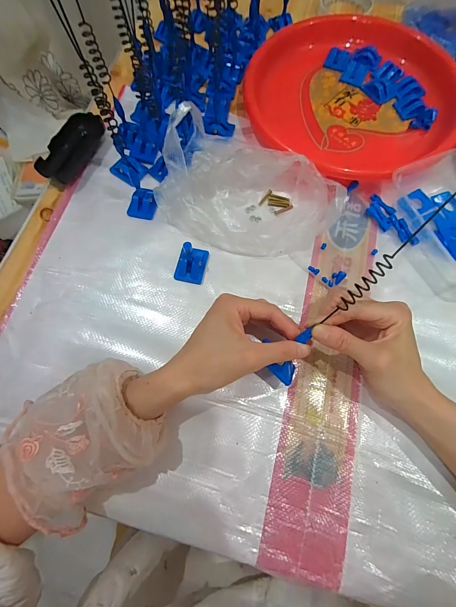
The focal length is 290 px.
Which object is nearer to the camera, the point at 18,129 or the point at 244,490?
the point at 244,490

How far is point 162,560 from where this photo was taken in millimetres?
357

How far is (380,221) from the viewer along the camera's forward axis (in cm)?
36.9

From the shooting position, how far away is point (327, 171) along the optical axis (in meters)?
0.398

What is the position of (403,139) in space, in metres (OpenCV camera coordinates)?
(0.246, -0.231, 0.413)

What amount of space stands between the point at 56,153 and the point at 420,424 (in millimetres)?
544

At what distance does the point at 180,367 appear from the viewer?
26.0cm

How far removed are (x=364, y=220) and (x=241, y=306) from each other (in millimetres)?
224

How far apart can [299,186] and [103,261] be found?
26.8 centimetres

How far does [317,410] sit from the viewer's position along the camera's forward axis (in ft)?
0.995

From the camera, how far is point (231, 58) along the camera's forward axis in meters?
0.469

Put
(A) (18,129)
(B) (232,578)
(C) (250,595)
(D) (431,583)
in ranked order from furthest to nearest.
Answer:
1. (A) (18,129)
2. (B) (232,578)
3. (C) (250,595)
4. (D) (431,583)

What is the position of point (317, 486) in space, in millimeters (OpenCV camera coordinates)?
(85, 175, 281)

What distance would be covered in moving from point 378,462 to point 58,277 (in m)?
0.406

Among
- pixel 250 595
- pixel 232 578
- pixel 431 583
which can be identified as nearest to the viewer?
pixel 431 583

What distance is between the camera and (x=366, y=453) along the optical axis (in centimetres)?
29.1

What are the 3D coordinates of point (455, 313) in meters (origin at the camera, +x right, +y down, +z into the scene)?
(0.259, 0.012, 0.335)

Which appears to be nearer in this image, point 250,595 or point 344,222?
point 250,595

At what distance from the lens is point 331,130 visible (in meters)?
0.423

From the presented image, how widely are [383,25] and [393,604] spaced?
0.662 m

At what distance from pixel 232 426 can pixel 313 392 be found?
0.091 metres

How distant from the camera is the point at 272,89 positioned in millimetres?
431

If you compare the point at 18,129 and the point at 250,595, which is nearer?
the point at 250,595
